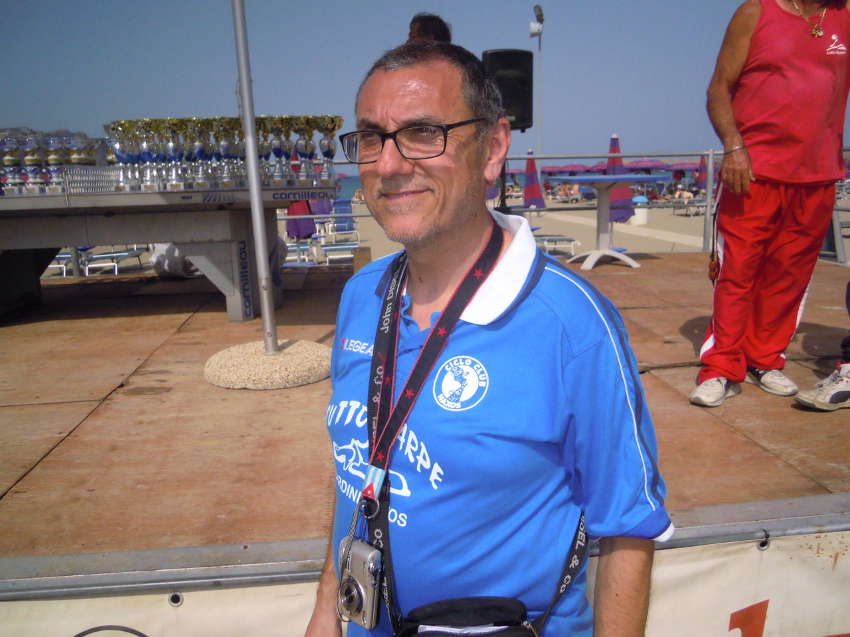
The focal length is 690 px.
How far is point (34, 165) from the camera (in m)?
4.112
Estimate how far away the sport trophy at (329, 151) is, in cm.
401.9
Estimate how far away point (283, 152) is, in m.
3.749
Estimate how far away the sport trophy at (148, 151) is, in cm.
392.9
